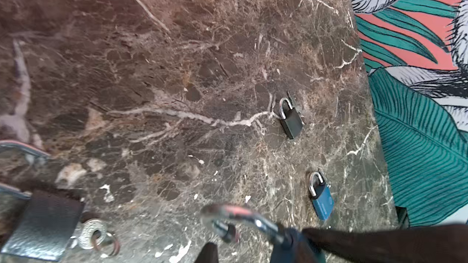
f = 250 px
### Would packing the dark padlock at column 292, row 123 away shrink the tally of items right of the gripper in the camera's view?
yes

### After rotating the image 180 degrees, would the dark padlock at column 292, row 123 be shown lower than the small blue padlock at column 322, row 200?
yes

